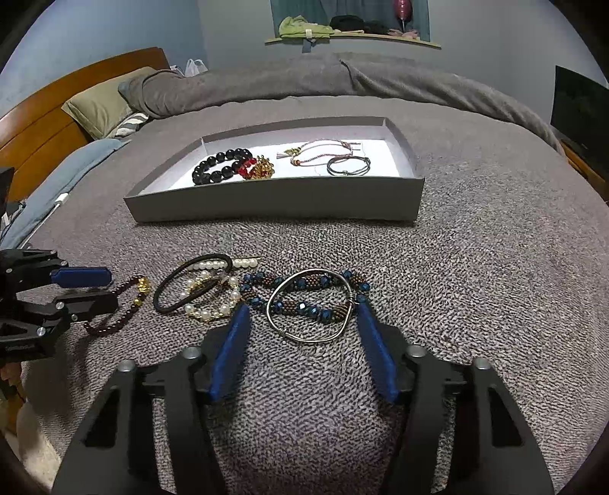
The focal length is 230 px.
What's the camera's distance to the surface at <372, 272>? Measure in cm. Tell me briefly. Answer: The surface at <372, 272> is at a depth of 13.8 cm.
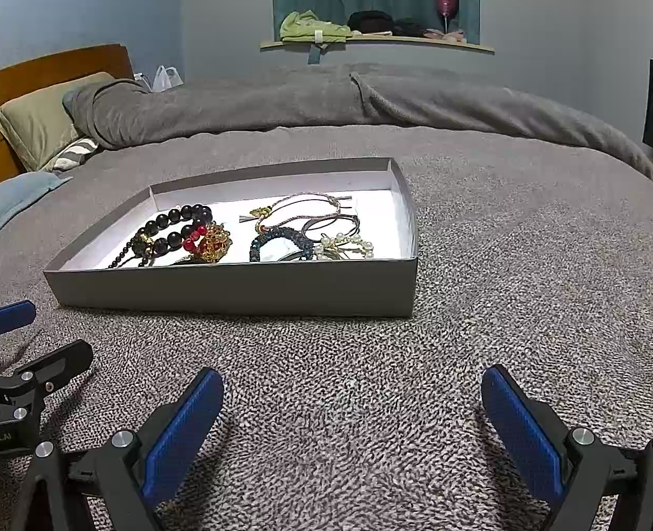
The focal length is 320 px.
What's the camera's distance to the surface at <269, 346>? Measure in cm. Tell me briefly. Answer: The surface at <269, 346> is at a depth of 15.7 cm.
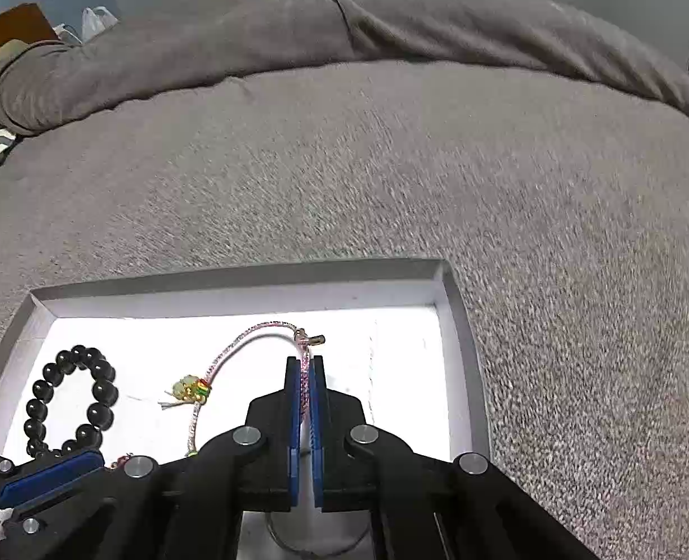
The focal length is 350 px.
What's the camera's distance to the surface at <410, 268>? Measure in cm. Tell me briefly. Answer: The surface at <410, 268> is at a depth of 15.3 cm.
